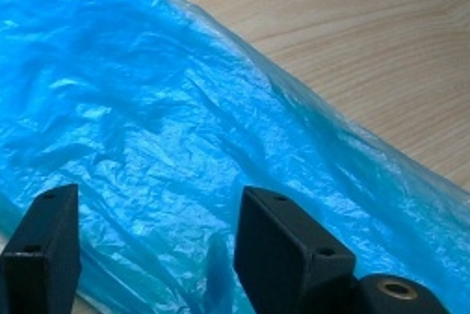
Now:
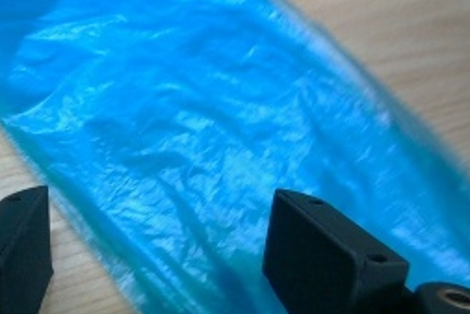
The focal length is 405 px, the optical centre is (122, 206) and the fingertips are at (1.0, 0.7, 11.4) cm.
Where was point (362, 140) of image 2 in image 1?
[249, 106]
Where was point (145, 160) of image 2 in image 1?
[51, 156]
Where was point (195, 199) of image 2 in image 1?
[102, 185]
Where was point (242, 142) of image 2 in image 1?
[139, 123]
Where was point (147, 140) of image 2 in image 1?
[51, 137]
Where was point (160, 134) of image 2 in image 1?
[62, 130]
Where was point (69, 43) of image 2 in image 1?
out of view
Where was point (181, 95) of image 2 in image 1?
[77, 89]
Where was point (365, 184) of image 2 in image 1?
[257, 145]
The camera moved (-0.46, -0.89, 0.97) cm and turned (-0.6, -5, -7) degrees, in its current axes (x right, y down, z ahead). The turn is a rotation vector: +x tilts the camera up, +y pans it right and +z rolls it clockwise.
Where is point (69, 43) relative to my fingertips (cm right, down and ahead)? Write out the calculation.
In image 1: out of view, so can't triangulate
Depth ~ 13.8 cm
Right of the camera = (x - centre x) * depth / focal length = (69 - 122) * 13.8 / 405 = -1.8 cm
Down from the camera = (y - centre y) * depth / focal length = (43 - 206) * 13.8 / 405 = -5.6 cm
From the fingertips = (right, down, depth) - fingertips = (-1.8, -5.6, 13.8) - (1.0, 0.7, 11.4) = (-2.8, -6.3, 2.4) cm
Is that point where the fingertips would close? no
